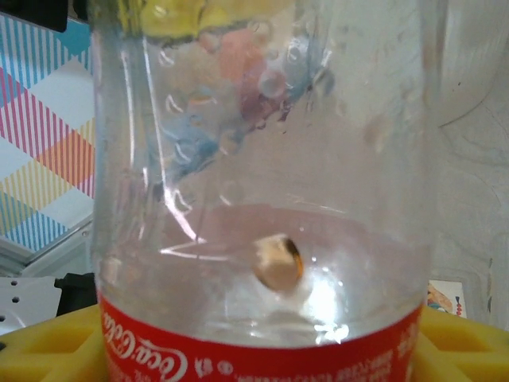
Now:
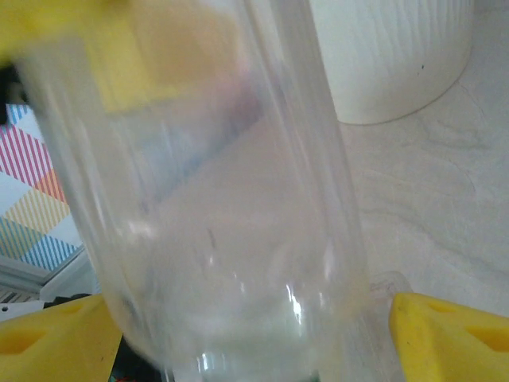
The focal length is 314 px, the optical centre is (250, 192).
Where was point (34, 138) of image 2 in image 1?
[46, 107]
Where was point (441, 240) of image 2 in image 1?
[467, 248]
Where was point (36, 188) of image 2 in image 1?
[37, 160]
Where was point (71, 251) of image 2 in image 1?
[61, 232]
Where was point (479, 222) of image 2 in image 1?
[505, 234]
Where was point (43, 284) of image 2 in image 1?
[26, 264]
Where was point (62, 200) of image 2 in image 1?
[62, 176]
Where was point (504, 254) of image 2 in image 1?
out of view
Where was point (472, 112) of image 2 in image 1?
[496, 132]
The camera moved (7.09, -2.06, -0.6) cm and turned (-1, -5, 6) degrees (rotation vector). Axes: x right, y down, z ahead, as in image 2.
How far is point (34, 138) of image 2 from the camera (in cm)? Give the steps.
Same point in image 1: (46, 107)
Lens distortion: small
Corrected for the turn = (46, 107) rotated by (1, 5, -6) degrees = (75, 125)
Shift in x = 75 - 34 = 41 px
Pixels from centre = 75 - 250 = -175 px
Depth = (focal length * move right - pixels from centre * move ahead) / shift = (314 * 7.09 - (-175) * (-0.6)) / 41 = (2226.26 - 105) / 41 = 2121.26 / 41 = 51.7 cm
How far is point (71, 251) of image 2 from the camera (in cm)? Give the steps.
Same point in image 1: (61, 232)
Lens distortion: small
Corrected for the turn = (61, 232) rotated by (1, 5, -6) degrees = (102, 242)
Shift in x = 102 - 71 = 31 px
Pixels from centre = 102 - 250 = -148 px
Depth = (focal length * move right - pixels from centre * move ahead) / shift = (314 * 7.09 - (-148) * (-0.6)) / 31 = (2226.26 - 88.8) / 31 = 2137.46 / 31 = 69.0 cm
